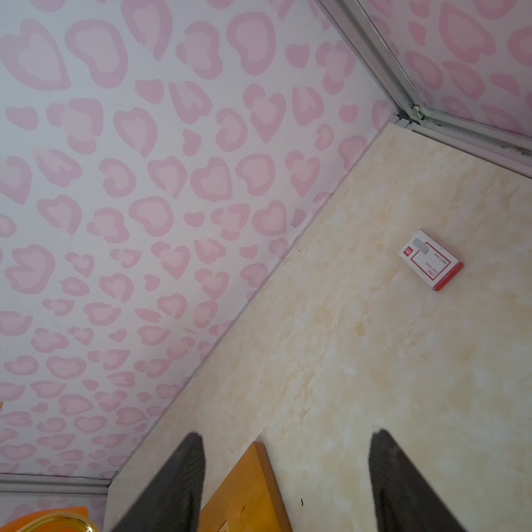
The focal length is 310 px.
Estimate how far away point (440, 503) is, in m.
0.068
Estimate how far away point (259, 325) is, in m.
0.595
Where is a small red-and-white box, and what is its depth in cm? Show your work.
Pixel: (429, 258)
Edge pixels: (410, 241), (450, 279)
Size in pixels = √((450 − 410)² + (279 − 241)²) = 55 px
True size ≈ 6.7 cm
Distance from the camera = focal length × true size ÷ size in pixels = 310 × 6.7 ÷ 55 = 37.8 cm
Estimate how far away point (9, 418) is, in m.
0.691
